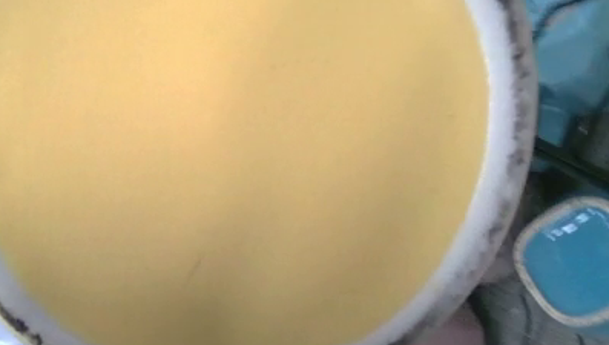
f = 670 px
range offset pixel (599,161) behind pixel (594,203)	4.3 inches
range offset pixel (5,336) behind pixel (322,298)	16.5 inches
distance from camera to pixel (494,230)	2.5 inches
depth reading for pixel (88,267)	2.3 inches
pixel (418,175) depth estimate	2.4 inches
